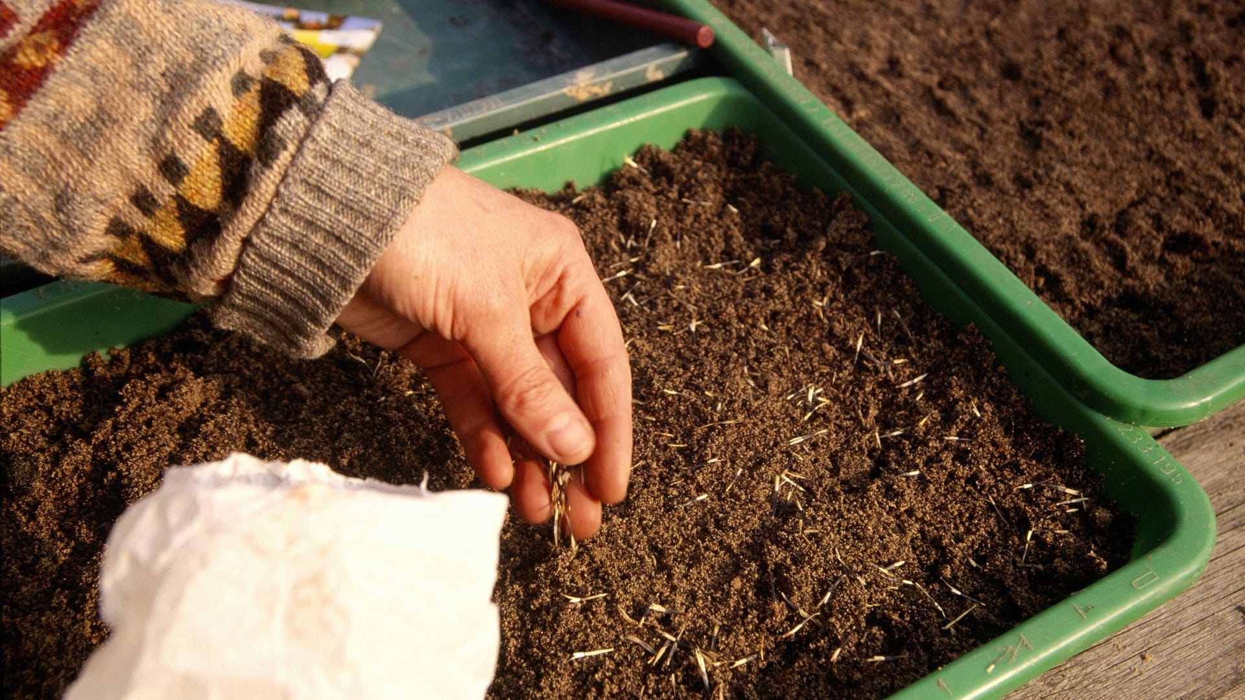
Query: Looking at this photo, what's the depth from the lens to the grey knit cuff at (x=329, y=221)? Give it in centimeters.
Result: 41.5 centimeters
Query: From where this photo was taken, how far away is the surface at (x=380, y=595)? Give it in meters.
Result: 0.349 meters
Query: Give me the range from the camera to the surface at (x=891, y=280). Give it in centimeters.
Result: 55.7 centimeters
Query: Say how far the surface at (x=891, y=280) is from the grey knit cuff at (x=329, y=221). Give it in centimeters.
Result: 26.5 centimeters
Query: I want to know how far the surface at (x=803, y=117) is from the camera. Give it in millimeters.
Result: 596 millimeters
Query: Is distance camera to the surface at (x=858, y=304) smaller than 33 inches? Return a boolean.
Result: true
